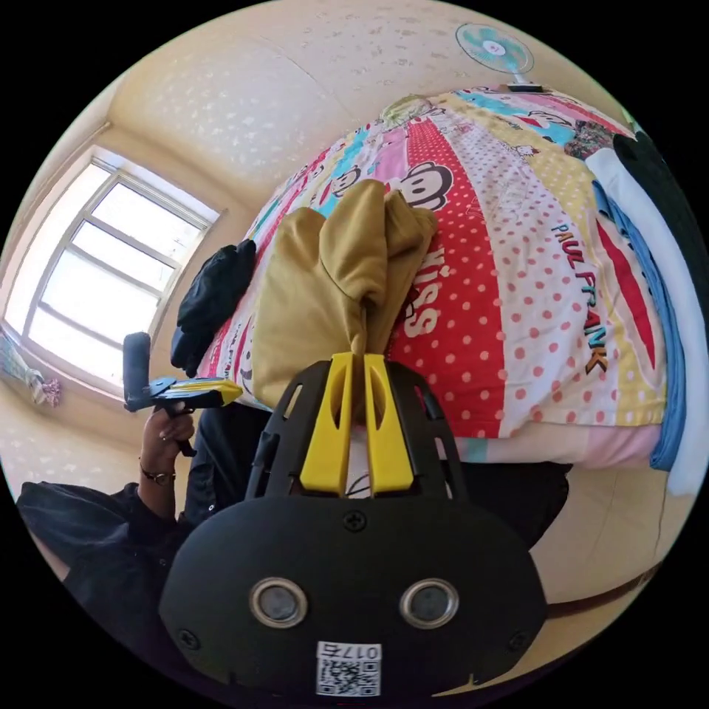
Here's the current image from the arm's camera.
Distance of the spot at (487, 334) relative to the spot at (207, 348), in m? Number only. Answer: 0.887
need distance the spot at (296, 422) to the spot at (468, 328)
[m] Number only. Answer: 0.157
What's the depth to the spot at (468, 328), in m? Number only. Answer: 0.162
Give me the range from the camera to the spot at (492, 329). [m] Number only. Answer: 0.148
